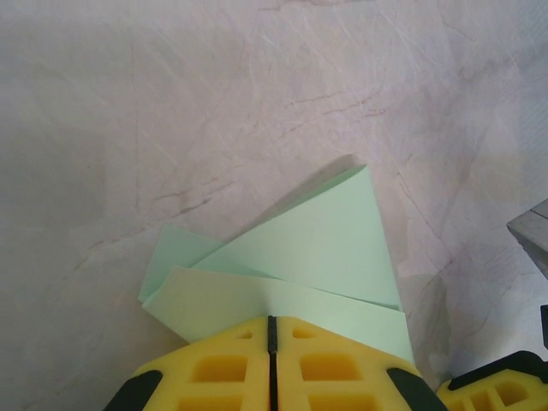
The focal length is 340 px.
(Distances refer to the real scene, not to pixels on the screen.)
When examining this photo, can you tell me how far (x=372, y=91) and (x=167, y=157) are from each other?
0.247 ft

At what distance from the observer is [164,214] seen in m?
0.077

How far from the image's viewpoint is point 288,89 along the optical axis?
94 mm

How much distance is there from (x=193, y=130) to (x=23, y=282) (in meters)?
0.046

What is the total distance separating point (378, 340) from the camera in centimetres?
12.0

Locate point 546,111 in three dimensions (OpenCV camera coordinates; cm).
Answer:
(17.3, -5.9, 20.7)

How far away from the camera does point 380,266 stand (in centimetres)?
12.0

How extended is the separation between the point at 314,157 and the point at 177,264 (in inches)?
1.98

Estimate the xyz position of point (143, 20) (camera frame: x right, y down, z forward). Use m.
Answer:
(-0.027, -0.040, 0.071)

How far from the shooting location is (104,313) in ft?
0.233

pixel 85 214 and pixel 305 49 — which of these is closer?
pixel 85 214

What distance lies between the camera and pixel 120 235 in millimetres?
72

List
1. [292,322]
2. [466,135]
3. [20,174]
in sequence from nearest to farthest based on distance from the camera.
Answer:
[20,174] → [292,322] → [466,135]

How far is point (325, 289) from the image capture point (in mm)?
106

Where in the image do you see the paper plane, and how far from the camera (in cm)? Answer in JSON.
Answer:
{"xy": [317, 248], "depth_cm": 10.3}

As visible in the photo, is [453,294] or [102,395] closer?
[102,395]

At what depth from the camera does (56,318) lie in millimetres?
66

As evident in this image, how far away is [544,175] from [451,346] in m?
0.135
